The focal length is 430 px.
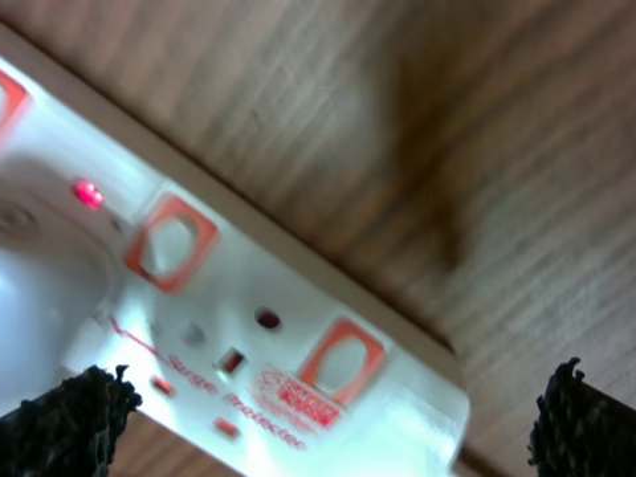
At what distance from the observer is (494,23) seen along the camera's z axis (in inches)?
3.97

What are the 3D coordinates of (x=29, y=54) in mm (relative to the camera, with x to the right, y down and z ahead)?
(-74, -47, 113)

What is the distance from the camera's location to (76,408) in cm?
7.9

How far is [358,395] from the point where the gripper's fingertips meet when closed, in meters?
0.026

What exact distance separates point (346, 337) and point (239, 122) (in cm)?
6.5

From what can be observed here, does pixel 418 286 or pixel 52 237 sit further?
pixel 418 286

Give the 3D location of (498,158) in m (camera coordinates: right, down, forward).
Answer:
(0.048, -0.021, 0.112)

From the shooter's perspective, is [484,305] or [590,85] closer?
[590,85]

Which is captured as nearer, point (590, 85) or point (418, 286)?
point (590, 85)

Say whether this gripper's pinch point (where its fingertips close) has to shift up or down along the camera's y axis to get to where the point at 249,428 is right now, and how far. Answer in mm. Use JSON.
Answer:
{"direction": "down", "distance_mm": 21}

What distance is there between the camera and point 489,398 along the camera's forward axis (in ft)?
0.462

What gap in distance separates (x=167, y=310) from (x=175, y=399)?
3.0 centimetres

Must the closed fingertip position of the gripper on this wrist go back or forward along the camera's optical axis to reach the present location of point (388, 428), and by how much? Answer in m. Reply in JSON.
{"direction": "forward", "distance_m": 0.025}

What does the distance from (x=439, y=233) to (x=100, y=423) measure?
94 millimetres

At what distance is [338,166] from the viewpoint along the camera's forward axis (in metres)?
0.119

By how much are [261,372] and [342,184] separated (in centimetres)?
5.6

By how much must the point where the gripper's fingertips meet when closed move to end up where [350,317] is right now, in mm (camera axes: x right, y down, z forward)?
(5, -13, 20)

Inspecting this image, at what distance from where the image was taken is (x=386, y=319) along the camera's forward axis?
0.123m

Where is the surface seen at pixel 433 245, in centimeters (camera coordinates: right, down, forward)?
(3.4, 0.2, 12.4)

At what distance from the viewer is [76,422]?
79mm

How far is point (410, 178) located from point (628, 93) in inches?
2.25

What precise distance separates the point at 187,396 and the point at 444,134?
10.2 cm

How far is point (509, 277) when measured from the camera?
4.89 inches

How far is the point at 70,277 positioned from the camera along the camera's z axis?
0.088 metres

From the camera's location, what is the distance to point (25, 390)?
90mm
